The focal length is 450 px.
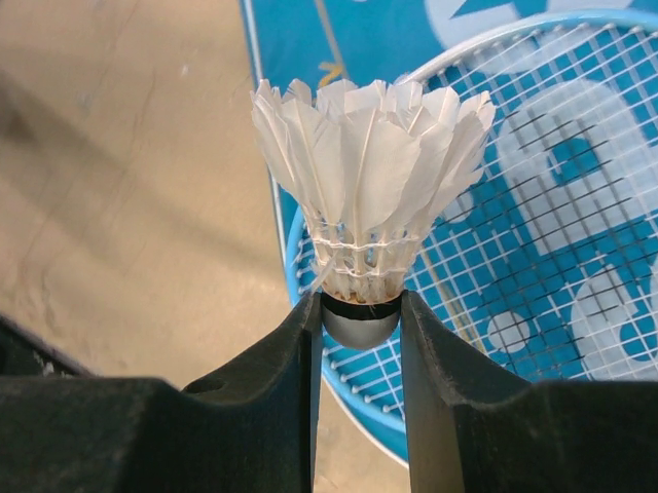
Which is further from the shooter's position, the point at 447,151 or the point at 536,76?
the point at 536,76

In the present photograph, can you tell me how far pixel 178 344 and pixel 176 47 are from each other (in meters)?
0.195

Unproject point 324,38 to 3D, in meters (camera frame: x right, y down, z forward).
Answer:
(-0.002, -0.115, 0.248)

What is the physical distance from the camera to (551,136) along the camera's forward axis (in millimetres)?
204

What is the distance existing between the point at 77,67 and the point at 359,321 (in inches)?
11.91

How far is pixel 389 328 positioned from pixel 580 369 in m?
0.123

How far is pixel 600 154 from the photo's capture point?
0.642ft

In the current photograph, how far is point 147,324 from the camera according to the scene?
0.318m

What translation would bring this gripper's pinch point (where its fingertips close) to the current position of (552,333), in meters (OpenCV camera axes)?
(0.096, 0.024, 0.057)

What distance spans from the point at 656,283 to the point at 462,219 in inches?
3.63

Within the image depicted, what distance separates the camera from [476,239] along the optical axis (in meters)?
0.219

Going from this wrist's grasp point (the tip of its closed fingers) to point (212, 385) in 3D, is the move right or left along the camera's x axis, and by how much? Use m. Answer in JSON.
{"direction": "left", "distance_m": 0.031}

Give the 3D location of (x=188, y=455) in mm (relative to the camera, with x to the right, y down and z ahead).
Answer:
(-13, 19, 42)

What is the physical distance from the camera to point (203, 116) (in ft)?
0.958

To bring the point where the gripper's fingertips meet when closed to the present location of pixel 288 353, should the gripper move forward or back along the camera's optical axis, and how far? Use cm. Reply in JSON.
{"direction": "back", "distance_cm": 5.8}

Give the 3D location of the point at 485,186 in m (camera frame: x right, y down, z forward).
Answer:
(0.078, -0.030, 0.216)

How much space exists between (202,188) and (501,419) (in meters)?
0.277

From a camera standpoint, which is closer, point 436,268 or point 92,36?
point 436,268

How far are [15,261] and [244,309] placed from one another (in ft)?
0.653

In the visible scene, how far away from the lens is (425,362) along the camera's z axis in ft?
0.281

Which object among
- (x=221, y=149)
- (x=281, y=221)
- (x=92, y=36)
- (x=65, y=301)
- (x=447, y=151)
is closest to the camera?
(x=447, y=151)

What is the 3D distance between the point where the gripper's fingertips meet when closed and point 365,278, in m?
0.020

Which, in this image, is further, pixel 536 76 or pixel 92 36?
pixel 92 36

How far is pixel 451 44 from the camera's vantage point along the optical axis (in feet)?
0.740

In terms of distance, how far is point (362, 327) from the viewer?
0.137m

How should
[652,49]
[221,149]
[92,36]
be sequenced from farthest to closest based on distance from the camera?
[92,36] > [221,149] > [652,49]

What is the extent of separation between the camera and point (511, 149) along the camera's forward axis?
21.1 cm
